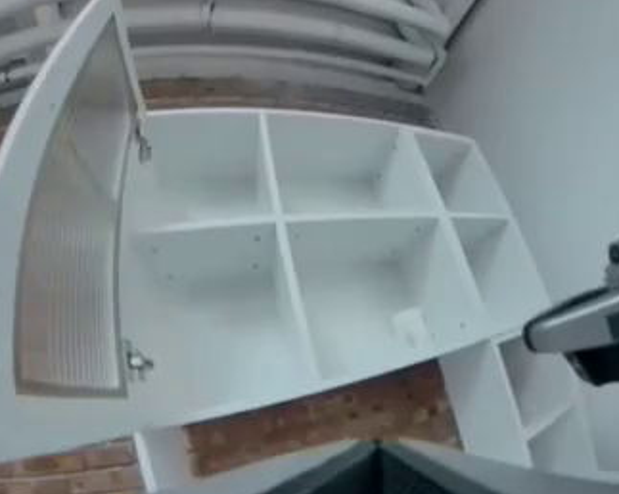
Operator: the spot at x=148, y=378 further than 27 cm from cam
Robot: Yes
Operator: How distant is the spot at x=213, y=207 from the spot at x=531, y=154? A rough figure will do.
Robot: Around 131 cm
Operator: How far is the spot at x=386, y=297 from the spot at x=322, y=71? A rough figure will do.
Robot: Around 117 cm
